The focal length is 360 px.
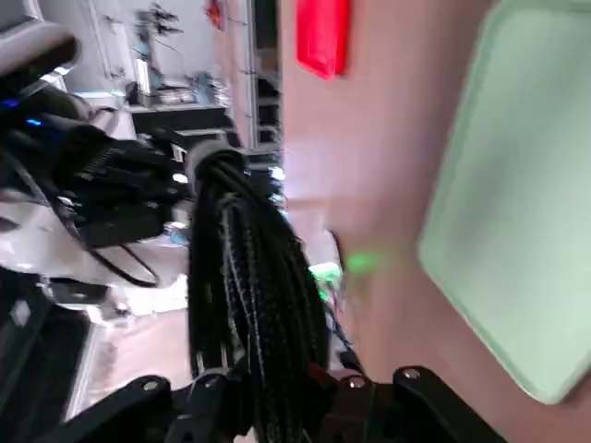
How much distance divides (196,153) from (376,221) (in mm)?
599

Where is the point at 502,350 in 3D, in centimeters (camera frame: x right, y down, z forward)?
(26.0, 16.1, 44.8)

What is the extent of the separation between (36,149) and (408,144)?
520mm

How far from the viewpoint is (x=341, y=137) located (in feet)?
2.924

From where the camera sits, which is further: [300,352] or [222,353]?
[222,353]

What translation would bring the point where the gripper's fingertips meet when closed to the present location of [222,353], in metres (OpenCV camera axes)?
(-0.026, 0.006, 0.012)

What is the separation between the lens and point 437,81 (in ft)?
1.669

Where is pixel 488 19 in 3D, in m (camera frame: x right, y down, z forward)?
(0.221, -0.234, 0.407)

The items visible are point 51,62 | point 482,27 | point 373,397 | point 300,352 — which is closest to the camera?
point 373,397

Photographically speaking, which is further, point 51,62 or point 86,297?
point 86,297

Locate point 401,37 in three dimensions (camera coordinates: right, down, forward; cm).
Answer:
(17.1, -30.4, 58.1)

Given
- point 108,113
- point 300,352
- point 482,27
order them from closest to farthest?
point 300,352
point 108,113
point 482,27

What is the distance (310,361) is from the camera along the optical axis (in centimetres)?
13.4

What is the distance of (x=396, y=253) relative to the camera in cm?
69.1

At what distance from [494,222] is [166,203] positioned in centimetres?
38.1

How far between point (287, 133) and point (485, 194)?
3.528ft

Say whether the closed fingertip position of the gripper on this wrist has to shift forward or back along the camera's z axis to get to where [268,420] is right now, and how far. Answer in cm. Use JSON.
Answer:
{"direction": "back", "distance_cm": 4.5}

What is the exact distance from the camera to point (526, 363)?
414mm

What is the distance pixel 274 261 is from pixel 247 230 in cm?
1.8

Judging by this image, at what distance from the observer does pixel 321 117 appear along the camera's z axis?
3.313 ft

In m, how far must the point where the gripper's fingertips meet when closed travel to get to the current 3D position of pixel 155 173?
0.179

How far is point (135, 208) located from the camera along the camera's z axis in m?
0.253

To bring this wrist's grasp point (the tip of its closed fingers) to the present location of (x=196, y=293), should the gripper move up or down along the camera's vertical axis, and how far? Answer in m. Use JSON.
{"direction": "up", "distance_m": 0.021}

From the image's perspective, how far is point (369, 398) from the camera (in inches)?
3.90

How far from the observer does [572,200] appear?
0.336 meters

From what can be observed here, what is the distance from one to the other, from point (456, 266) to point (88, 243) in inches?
18.41
